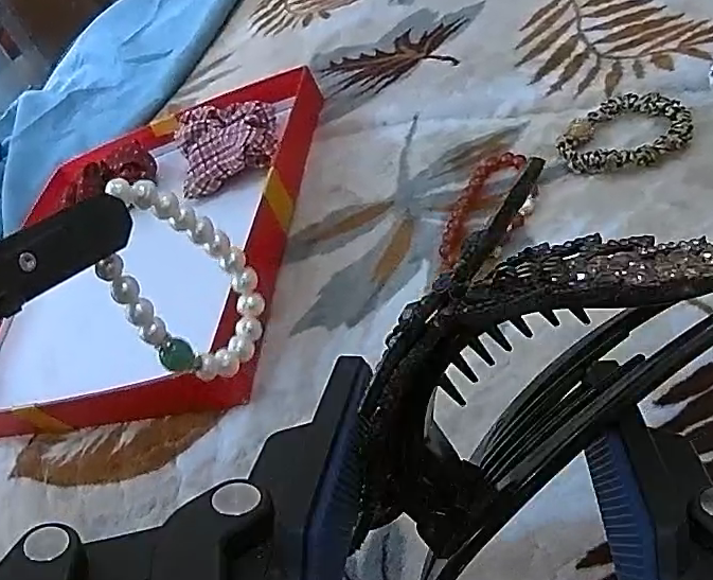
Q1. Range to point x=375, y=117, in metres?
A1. Approximately 0.402 m.

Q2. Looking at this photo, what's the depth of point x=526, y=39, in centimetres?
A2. 39.0 cm or so.

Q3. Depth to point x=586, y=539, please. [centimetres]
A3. Looks like 18.6 cm.

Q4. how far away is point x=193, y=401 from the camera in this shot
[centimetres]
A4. It's roughly 29.6 cm from the lens.

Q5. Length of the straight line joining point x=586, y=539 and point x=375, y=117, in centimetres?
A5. 29.4 cm

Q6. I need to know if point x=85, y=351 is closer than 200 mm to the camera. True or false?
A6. False.

